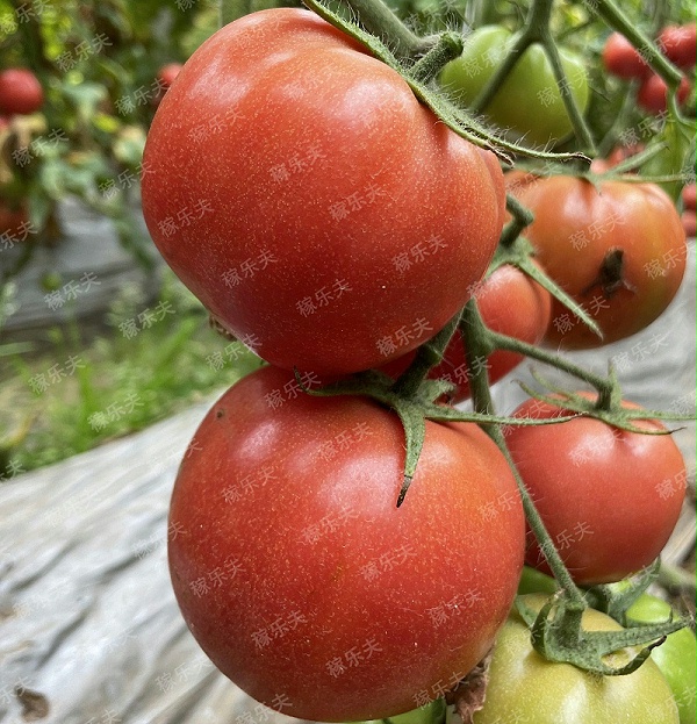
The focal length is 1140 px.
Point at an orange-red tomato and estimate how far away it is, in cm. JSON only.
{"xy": [604, 252], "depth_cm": 40.5}
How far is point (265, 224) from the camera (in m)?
0.278
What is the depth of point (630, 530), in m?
0.374
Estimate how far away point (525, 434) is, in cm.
38.6
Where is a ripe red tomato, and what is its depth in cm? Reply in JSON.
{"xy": [314, 196], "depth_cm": 27.5}
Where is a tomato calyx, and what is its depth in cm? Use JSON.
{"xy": [416, 398], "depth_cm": 32.5}
